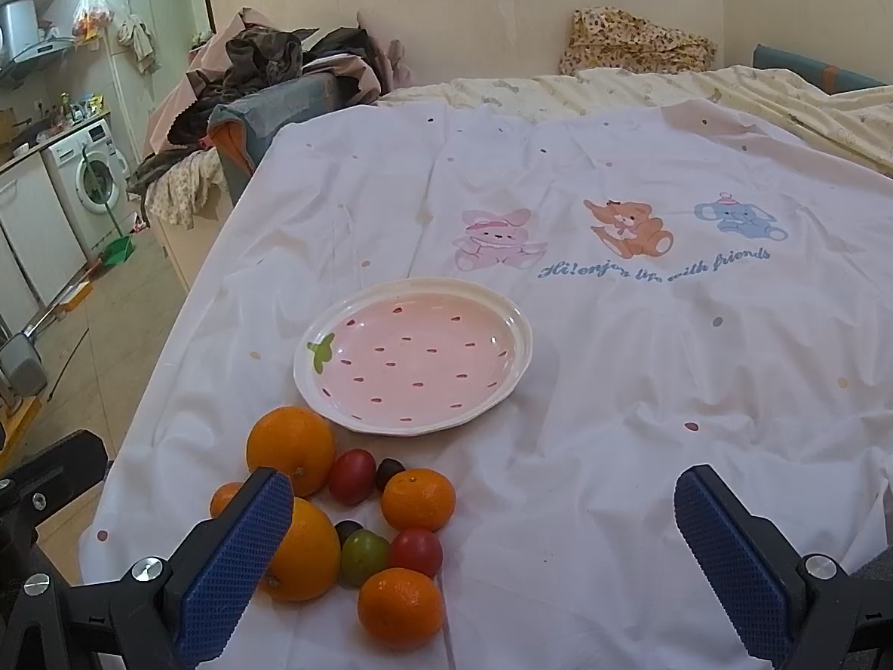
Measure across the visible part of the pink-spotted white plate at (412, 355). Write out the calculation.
True size ~ 19.6 cm
Opposite edges: (295, 378), (532, 336)
Size in the image = sqrt((532 - 295)**2 + (378 - 336)**2) = 241 px
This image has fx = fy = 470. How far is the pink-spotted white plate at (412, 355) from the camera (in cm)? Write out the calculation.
Distance from the camera = focal length * true size / size in the image = 470 * 19.6 / 241 = 38.2 cm
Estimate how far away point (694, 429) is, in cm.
29.6
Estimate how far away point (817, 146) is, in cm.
70.8
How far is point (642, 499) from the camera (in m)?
0.252
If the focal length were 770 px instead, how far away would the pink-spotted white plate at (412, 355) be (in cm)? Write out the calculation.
Distance from the camera = focal length * true size / size in the image = 770 * 19.6 / 241 = 62.6 cm
